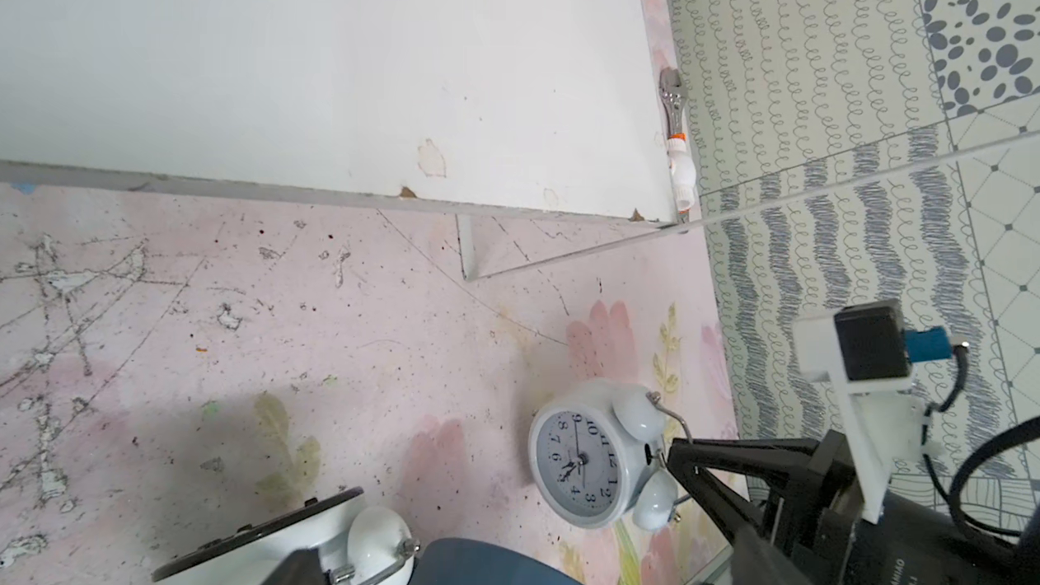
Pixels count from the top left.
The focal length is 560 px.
<question>Is the white clock at <600, 471>'s width bigger than 5cm? Return a boolean.</question>
<answer>True</answer>
<question>Checking: how far is the white clock at <600, 471> from my camera right now?</question>
<answer>Approximately 35.7cm</answer>
